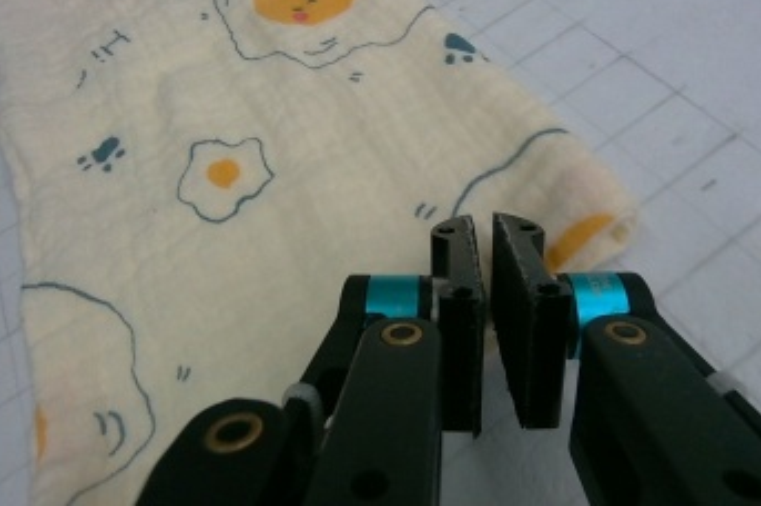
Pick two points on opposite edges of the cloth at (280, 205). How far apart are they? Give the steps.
Actual span ≈ 17.5 cm
Edge pixels: (22, 242), (597, 160)
Span in the image = √((597 − 22)² + (242 − 160)²) = 581 px
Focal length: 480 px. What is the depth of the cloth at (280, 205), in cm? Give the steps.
Distance from the camera = focal length × actual span ÷ span in the image = 480 × 17.5 ÷ 581 = 14.5 cm
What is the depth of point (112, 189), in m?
0.153
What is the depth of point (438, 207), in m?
0.128
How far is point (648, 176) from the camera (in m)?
0.121
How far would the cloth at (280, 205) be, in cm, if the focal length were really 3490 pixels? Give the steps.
Distance from the camera = focal length × actual span ÷ span in the image = 3490 × 17.5 ÷ 581 = 105.1 cm
